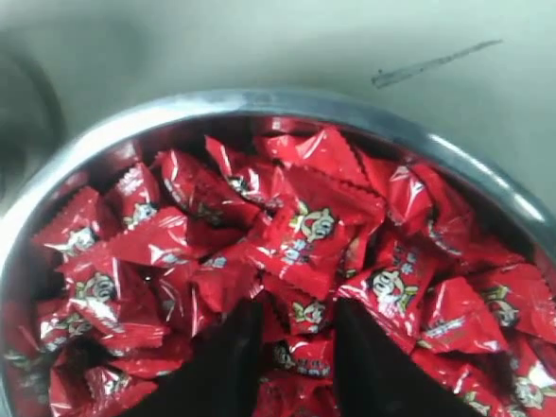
end-effector offset to the bowl seen at (225, 112) (centimetres) = left: 2.1, up: 5.0 and forward: 3.5
L/R of the red candy seen at (517, 297) w.r.t. gripper = right
approach-axis distance from the jaw tips to the red candy seen at (517, 297) (centimetres) = 2.7
